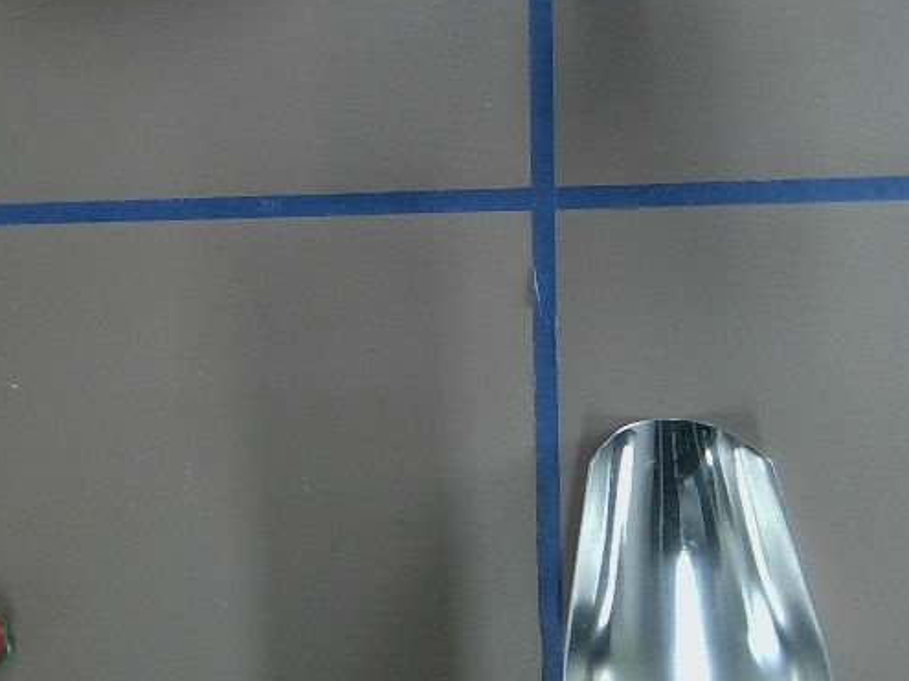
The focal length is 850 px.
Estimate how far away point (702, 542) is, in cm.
33.5
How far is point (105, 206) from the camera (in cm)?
38.9
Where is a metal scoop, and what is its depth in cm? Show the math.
Pixel: (693, 584)
Endpoints: (573, 566), (801, 566)
Size in the image = 801 − 573 = 228 px
True size ≈ 8.9 cm
Depth = focal length × true size / size in the image = 850 × 8.9 / 228 = 33.2 cm
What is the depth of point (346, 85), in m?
0.378
